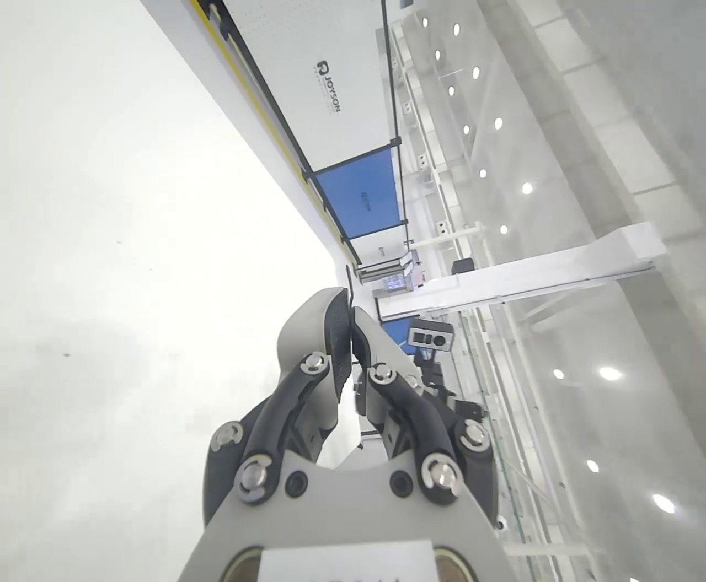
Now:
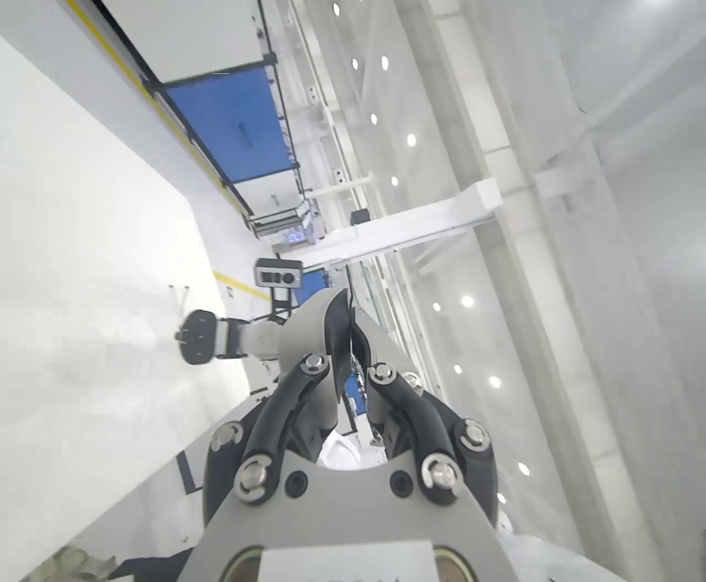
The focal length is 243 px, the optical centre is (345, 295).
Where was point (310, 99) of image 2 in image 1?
[420, 165]
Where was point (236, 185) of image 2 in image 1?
[352, 240]
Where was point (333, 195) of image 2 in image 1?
[434, 245]
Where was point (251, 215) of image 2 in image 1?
[359, 264]
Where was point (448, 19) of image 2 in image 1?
[578, 70]
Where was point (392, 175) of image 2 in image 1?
[501, 224]
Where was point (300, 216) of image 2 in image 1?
[402, 265]
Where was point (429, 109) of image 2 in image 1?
[553, 157]
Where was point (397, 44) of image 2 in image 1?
[514, 105]
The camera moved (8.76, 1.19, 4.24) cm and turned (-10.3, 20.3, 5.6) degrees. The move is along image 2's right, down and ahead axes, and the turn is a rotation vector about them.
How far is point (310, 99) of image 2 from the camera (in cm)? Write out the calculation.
Match in image 1: (420, 165)
Lens distortion: small
Without the rotation = (420, 165) rotated by (10.3, -20.3, -5.6) degrees = (319, 105)
Parallax in x = 319 - 310 = 9 px, too small to triangulate
Estimated depth ~ 395.9 cm
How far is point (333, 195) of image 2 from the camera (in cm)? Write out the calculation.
Match in image 1: (434, 245)
Lens distortion: small
Without the rotation = (434, 245) rotated by (10.3, -20.3, -5.6) degrees = (339, 197)
Parallax in x = 339 - 333 = 6 px, too small to triangulate
Estimated depth ~ 429.3 cm
